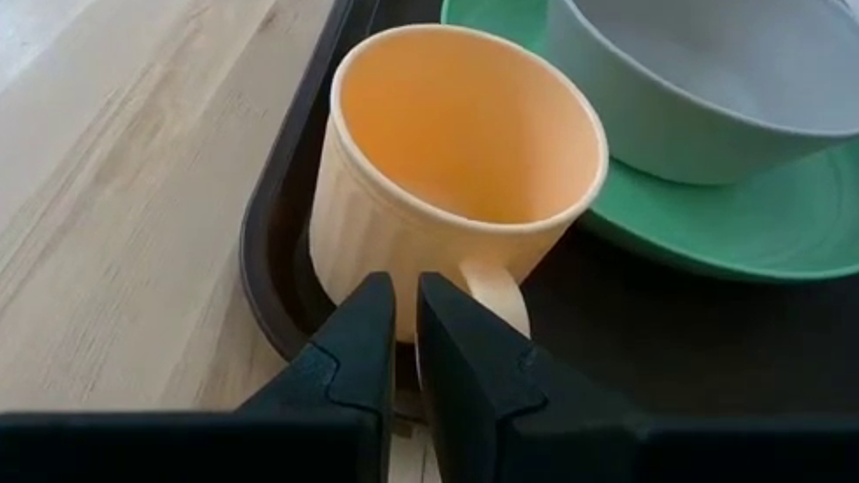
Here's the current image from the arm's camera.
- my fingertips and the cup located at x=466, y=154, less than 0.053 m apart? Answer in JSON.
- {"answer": false}
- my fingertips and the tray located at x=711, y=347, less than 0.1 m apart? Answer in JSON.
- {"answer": false}
